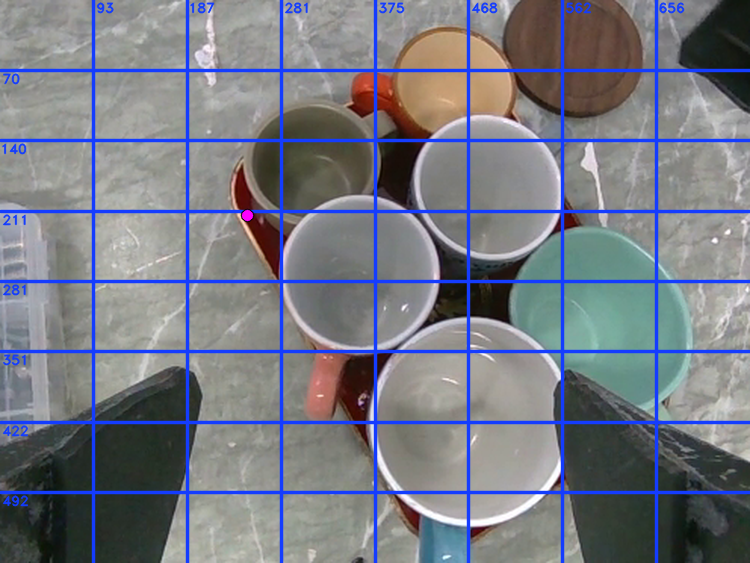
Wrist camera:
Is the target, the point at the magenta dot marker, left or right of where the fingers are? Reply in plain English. Horizontally, the point at the magenta dot marker is offset from the gripper to the left.
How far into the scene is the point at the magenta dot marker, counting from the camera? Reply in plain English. From the viewpoint of this photo, the point at the magenta dot marker is 349mm away.
